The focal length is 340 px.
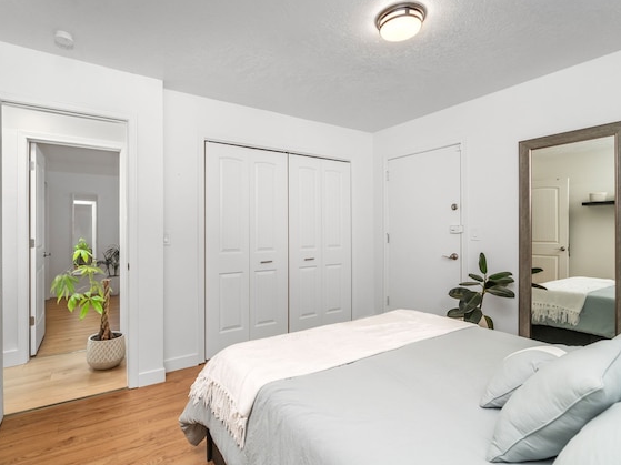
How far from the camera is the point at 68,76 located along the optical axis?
2.34m

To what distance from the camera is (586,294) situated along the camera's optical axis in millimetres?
2596

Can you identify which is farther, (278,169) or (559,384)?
(278,169)

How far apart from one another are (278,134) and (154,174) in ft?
4.49

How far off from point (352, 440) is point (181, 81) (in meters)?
2.79

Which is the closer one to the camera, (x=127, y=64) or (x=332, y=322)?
(x=127, y=64)

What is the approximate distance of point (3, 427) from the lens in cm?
204

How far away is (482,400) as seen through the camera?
117cm

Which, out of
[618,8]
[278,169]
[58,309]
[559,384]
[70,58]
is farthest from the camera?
[58,309]

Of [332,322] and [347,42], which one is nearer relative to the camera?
[347,42]

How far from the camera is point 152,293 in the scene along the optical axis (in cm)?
267

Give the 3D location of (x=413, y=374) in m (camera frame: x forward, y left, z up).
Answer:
(1.41, -0.42, -0.57)

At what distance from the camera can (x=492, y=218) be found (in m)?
3.14

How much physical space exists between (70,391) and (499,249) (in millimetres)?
3657

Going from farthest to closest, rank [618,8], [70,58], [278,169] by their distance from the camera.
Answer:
[278,169] → [70,58] → [618,8]

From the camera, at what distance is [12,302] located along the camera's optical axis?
2967 mm

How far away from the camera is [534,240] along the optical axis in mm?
2837

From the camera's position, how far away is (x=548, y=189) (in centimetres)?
277

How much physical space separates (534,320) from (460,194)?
1.26 metres

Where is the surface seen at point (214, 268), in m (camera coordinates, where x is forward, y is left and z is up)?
(3.19, 0.90, -0.33)

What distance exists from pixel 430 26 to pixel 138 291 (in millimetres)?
2700

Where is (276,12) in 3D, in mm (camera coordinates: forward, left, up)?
(1907, 194, 1228)

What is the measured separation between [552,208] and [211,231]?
285 cm
